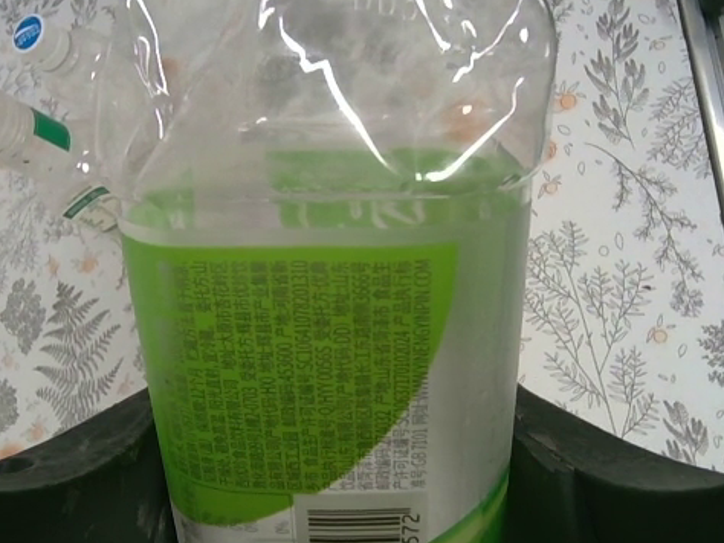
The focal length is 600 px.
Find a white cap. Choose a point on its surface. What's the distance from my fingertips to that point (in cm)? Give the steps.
Where the fingertips would meet: pixel (341, 355), depth ≈ 14.9 cm
White cap: pixel (42, 41), depth ≈ 39.6 cm
Forward = object depth − fingertip depth = 39.6 − 14.9 = 24.7 cm
Right of the fingertips ≈ -19.8 cm
Down from the fingertips ≈ -17.8 cm
Total distance = √(forward² + right² + down²) = √(24.7² + (-19.8)² + (-17.8)²) = 36.3 cm
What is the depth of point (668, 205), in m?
0.376
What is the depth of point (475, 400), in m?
0.071
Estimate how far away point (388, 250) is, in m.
0.062
